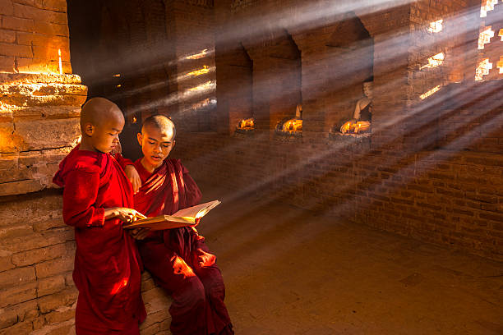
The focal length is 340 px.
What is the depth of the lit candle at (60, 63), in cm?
253.5
